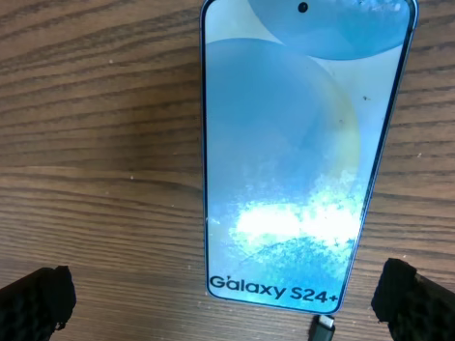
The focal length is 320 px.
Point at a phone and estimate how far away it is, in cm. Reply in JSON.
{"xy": [303, 58], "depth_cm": 11.6}
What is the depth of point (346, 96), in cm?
11.9
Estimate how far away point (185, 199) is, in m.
0.17
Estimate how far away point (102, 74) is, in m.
0.14
